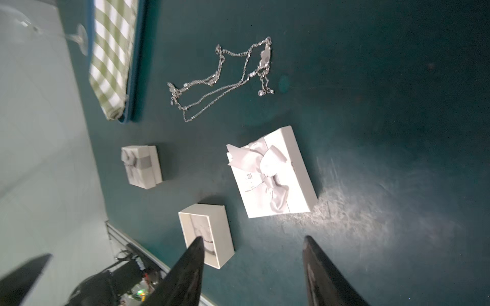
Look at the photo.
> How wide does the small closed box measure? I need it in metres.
roughly 0.072 m
